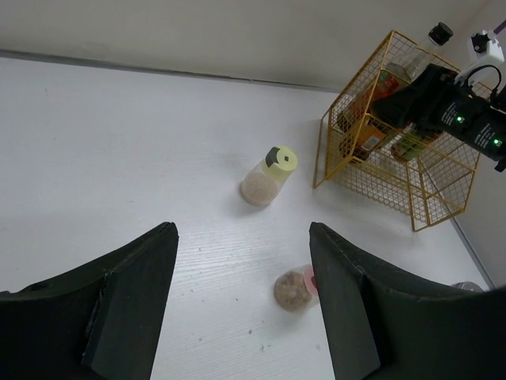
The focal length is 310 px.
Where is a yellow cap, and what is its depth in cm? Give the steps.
Pixel: (280, 162)
Edges: (269, 176), (290, 149)
Span in the image = √((290 - 269)² + (176 - 149)²) = 34 px
Real span ≈ 5.5 cm
Distance from the camera = focal length · real span / span in the image = 310 · 5.5 / 34 = 50.1 cm
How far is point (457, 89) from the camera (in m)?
0.43
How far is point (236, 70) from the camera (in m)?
0.68
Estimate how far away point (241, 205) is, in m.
0.52
